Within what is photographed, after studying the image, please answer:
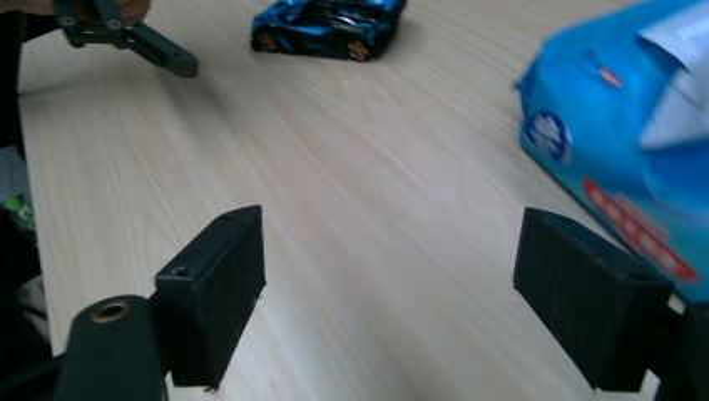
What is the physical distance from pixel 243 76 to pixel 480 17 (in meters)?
0.22

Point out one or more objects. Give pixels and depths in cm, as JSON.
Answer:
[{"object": "open pack", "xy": [617, 126], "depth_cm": 16.7}, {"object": "car", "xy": [330, 25], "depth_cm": 30.8}]

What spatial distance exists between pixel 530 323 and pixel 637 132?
10.0cm

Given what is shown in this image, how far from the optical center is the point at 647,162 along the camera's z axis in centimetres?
15.8

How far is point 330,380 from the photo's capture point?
0.17m

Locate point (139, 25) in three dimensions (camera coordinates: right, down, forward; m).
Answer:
(-0.134, -0.111, 0.226)

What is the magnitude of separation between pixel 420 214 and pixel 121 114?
28.1 cm

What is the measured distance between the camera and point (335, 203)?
23.3 centimetres

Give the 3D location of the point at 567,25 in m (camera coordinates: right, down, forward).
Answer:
(0.181, -0.149, 0.304)

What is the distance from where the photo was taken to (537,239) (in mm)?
88

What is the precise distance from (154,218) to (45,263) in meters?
0.07

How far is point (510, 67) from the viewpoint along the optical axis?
284 millimetres

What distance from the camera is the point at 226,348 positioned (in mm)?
74

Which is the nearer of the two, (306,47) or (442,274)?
(442,274)

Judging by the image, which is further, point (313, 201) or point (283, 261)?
point (313, 201)

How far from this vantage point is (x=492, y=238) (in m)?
0.20

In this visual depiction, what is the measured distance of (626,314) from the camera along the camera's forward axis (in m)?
0.06

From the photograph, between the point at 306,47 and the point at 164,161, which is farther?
the point at 306,47
